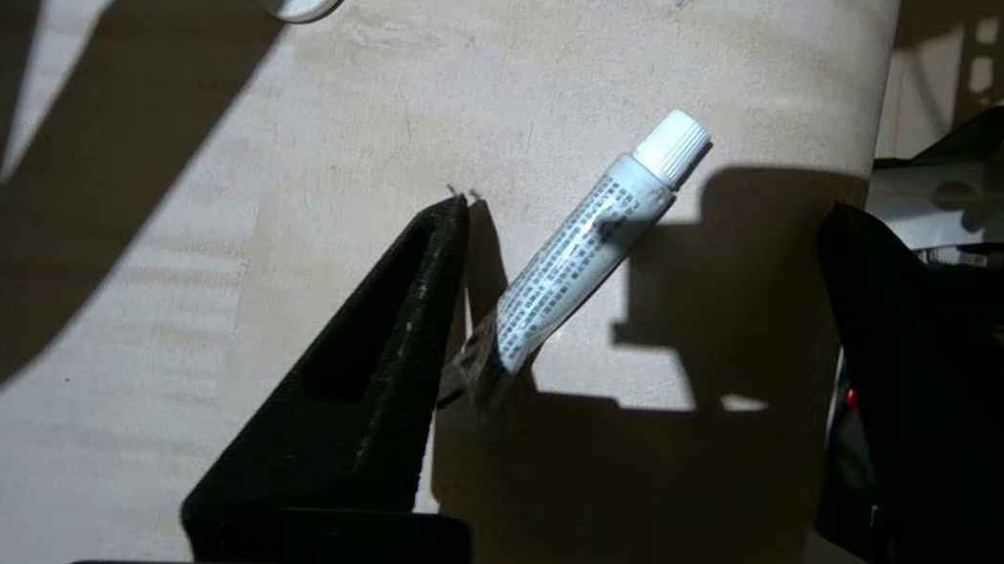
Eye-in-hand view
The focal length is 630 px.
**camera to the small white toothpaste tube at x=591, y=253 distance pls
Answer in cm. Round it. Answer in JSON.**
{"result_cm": 12}

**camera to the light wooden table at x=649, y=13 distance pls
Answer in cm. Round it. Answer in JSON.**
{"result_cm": 13}

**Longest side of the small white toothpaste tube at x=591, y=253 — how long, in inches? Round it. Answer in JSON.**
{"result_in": 3}

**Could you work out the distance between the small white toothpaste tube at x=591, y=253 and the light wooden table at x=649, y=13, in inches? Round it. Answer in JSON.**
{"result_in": 2}

